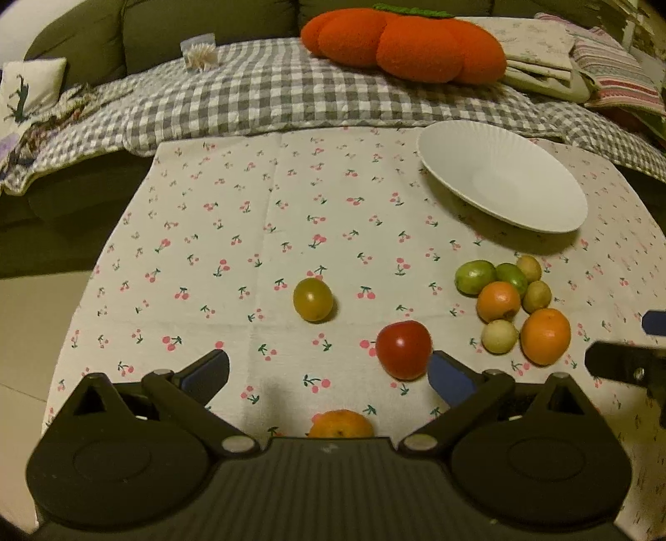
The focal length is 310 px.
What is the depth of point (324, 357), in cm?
21.0
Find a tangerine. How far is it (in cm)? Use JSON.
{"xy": [546, 329], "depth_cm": 18.1}
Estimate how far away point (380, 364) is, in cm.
20.6
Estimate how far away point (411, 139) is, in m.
0.382
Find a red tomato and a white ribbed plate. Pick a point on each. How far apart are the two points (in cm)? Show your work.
Red tomato: at (403, 346), depth ~ 18.5 cm
White ribbed plate: at (505, 175), depth ~ 33.3 cm
Gap across the image ~ 24.9 cm
Depth gap = 33.3 - 18.5 = 14.8 cm
Straight-line distance = sqrt(gap across the image**2 + depth gap**2) = sqrt(24.9**2 + 14.8**2) = 29.0 cm
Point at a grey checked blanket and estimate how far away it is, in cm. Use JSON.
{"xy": [269, 85], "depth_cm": 38.4}
